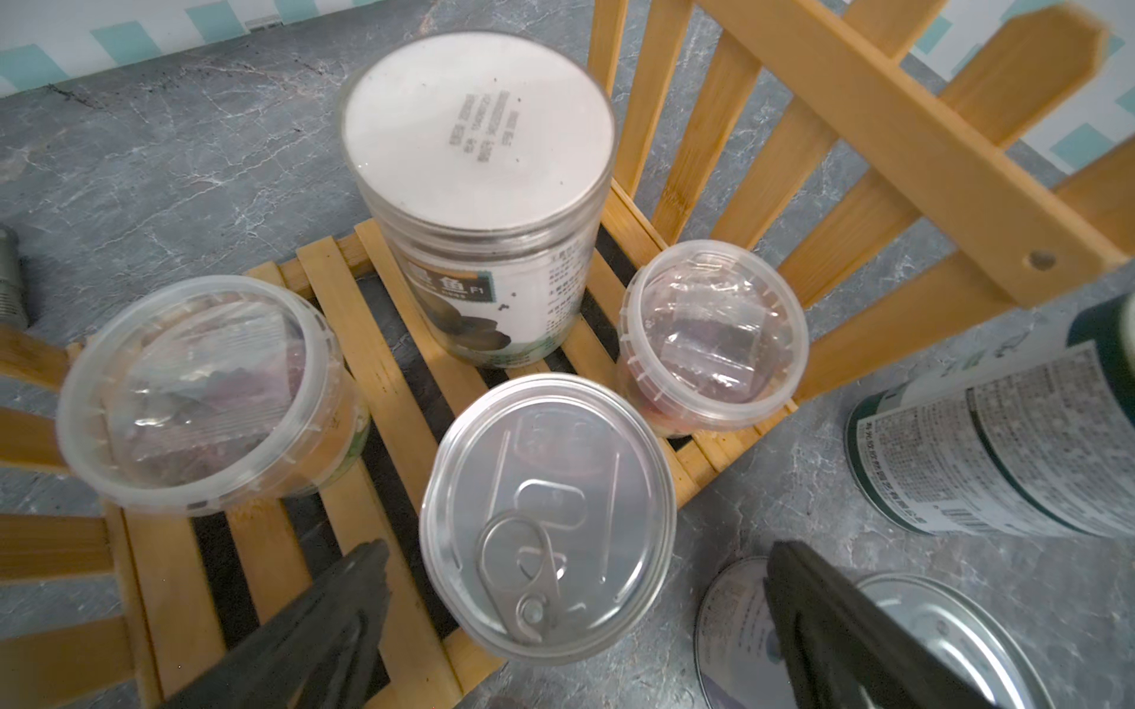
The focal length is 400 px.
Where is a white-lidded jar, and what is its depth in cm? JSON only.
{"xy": [479, 122], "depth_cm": 12.4}
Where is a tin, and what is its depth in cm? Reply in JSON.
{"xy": [550, 508], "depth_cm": 11.9}
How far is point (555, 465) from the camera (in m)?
0.123
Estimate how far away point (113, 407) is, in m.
0.113
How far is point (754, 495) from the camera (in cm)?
20.8
